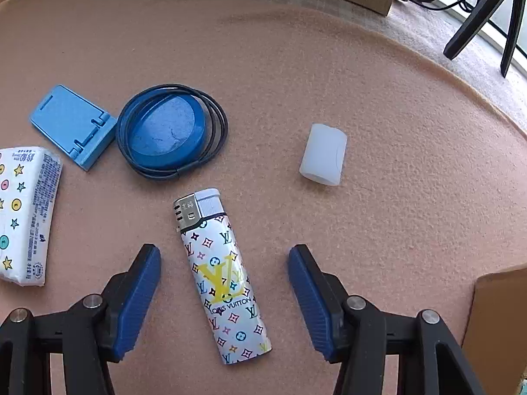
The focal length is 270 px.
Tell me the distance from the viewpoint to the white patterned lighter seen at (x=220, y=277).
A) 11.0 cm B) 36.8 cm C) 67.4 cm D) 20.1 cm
A)
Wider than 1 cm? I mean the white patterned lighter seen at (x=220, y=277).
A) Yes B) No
A)
